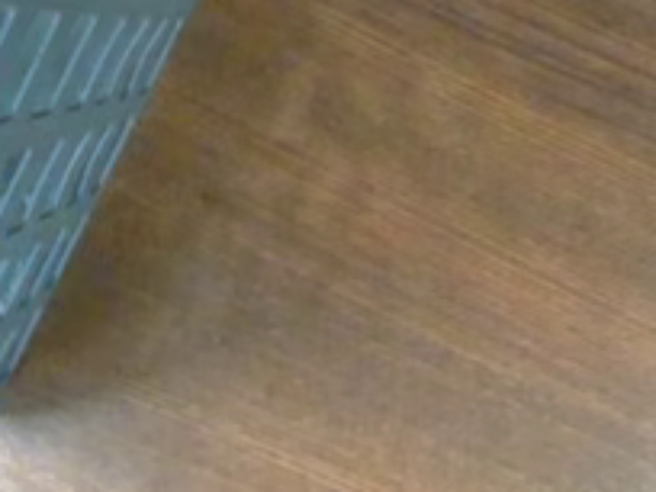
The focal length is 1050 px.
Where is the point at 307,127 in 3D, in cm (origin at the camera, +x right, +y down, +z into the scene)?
(-0.6, -4.5, 40.1)

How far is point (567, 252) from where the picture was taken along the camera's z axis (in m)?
0.386

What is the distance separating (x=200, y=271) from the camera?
41.7cm

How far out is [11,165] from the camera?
0.286 m

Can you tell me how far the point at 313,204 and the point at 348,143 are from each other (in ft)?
0.088

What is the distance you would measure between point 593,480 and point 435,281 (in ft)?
0.325

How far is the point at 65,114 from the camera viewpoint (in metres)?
0.309

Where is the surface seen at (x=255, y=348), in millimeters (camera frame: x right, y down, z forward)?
(-26, 40, 417)

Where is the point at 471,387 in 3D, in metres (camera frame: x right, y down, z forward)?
(0.056, 0.054, 0.400)

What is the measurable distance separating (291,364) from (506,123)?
12.5 centimetres

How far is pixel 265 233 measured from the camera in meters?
0.409

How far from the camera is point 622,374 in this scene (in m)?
0.387

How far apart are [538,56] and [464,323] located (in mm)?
104

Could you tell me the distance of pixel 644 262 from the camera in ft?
1.246

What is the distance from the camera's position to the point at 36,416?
43.9 cm

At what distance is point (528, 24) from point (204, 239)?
0.484ft

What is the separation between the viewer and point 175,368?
42.4 cm

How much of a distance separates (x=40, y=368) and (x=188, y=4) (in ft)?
0.509
